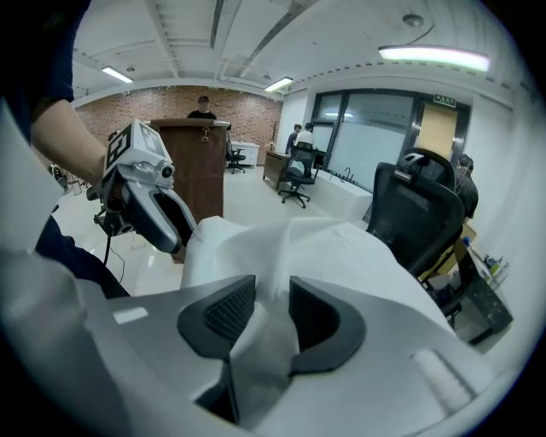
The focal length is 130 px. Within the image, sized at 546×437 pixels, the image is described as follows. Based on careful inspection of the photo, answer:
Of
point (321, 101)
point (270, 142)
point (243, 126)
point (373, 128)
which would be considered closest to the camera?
point (373, 128)

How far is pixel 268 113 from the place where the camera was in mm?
3592

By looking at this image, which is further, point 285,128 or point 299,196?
point 285,128

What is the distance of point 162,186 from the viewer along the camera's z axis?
6.31 inches

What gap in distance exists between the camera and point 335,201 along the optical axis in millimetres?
2092

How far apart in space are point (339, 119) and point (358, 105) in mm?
562

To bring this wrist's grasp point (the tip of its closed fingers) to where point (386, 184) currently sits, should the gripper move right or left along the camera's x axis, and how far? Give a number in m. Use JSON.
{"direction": "right", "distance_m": 0.577}

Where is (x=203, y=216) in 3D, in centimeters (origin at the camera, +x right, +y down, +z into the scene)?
(-40.3, 1.2, 68.8)

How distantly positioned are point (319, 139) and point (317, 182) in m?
1.562

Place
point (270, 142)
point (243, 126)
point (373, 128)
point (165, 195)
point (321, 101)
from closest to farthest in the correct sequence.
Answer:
point (165, 195) → point (373, 128) → point (321, 101) → point (243, 126) → point (270, 142)

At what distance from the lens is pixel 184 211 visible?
0.178 meters

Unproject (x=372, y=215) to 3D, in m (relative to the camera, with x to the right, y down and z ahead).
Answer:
(0.592, 0.008, 0.664)

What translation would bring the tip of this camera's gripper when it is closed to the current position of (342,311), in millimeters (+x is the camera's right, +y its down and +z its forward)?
(45, 1, -51)

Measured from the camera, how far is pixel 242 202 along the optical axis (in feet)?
6.843

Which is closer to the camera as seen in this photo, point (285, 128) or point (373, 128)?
point (373, 128)

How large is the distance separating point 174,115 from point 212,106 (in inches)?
44.95

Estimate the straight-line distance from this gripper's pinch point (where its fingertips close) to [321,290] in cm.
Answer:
4.8

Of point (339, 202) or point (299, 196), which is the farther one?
point (299, 196)

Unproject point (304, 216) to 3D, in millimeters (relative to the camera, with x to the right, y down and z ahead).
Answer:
(496, 34, 2070)

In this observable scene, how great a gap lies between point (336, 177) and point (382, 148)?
1079mm

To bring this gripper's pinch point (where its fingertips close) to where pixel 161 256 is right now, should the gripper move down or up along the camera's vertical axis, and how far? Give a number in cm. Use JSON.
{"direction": "down", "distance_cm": 28.6}

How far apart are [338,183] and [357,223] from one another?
81.0cm

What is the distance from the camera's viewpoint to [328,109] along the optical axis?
2.624 m

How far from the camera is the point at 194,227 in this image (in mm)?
176

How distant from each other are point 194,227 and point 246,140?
438.0 cm

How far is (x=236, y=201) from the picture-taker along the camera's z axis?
2.091 m

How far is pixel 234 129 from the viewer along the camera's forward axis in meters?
3.449
